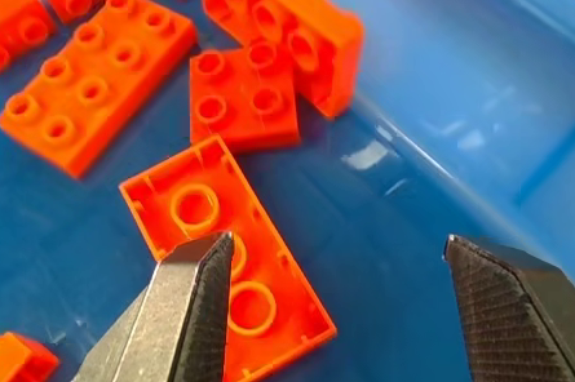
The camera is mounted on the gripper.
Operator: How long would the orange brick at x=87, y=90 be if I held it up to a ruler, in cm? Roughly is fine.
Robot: 7
